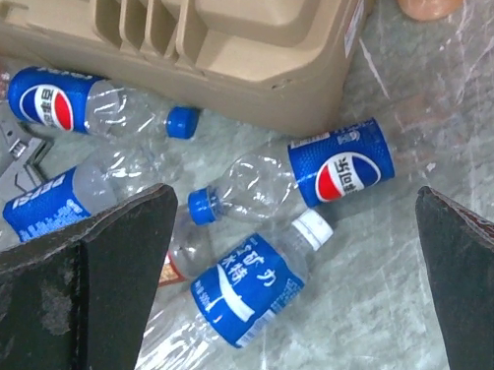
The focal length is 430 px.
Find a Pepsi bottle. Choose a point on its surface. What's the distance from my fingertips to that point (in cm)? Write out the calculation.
Where the fingertips would meet: at (294, 193), depth ≈ 14.9 cm
Pepsi bottle: at (74, 101), depth ≈ 38.8 cm
Forward = object depth - fingertip depth = 38.8 - 14.9 = 23.9 cm
Right of the fingertips ≈ -21.2 cm
Down from the fingertips ≈ -5.6 cm
Total distance = √(forward² + right² + down²) = √(23.9² + (-21.2)² + (-5.6)²) = 32.4 cm
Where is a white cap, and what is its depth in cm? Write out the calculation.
Position in the image: (311, 224)
Edge pixels: (302, 214), (325, 241)
Size in the image = √((325 - 302)² + (241 - 214)²) = 35 px
True size ≈ 2.9 cm
Distance = focal length · true size / size in the image = 430 · 2.9 / 35 = 35.6 cm
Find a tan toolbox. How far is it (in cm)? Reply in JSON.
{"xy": [201, 2], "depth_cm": 21.2}
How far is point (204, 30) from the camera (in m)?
0.227
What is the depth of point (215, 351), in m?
0.344
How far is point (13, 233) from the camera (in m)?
0.389
